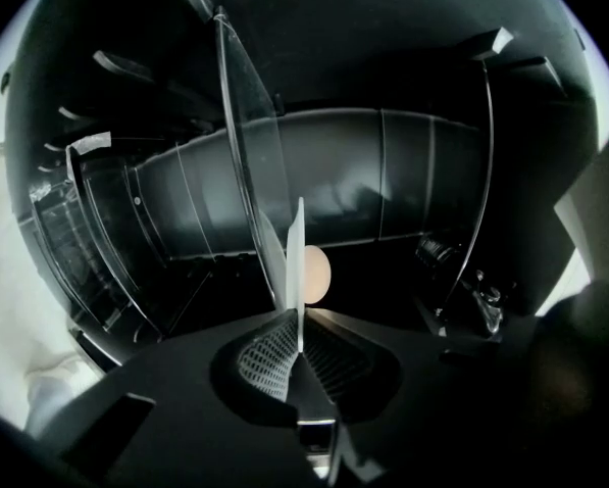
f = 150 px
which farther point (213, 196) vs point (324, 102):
Point (213, 196).
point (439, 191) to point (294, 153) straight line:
35 cm.
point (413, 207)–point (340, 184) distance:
19 cm.
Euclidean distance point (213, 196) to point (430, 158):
50 cm.
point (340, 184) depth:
29 cm.
